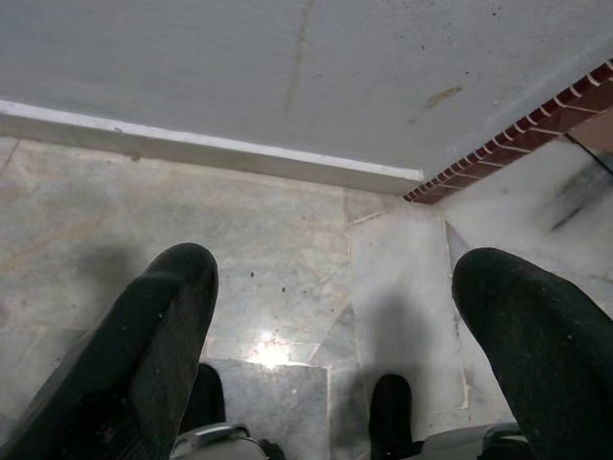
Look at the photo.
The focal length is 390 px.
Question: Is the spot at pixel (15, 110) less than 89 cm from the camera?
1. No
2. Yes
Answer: 2. Yes

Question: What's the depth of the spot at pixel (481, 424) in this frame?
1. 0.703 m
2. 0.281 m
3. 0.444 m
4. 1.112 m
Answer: 1. 0.703 m

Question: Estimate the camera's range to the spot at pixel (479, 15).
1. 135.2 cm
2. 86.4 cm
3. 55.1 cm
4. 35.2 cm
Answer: 4. 35.2 cm

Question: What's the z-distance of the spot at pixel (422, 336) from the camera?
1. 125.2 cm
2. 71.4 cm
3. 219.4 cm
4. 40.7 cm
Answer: 2. 71.4 cm

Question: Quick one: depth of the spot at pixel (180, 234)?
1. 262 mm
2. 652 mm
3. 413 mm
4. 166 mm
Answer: 2. 652 mm

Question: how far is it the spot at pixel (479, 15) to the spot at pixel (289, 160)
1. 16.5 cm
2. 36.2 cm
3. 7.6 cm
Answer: 2. 36.2 cm

